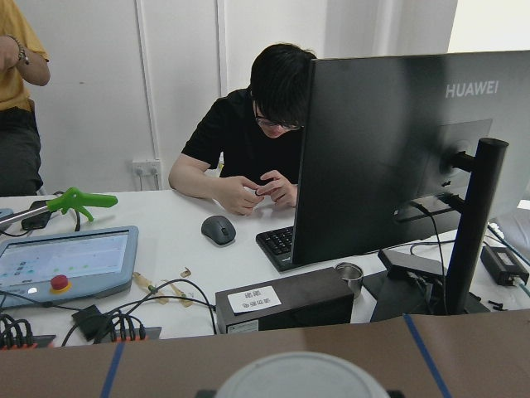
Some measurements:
The mouse at (x=218, y=227) is approximately 6.1 centimetres in width.
For the mouse at (x=218, y=227) versus the tablet at (x=63, y=267), closer to the camera is the tablet.
From where the picture was taken, the keyboard at (x=275, y=242) is about 88.4 centimetres away.
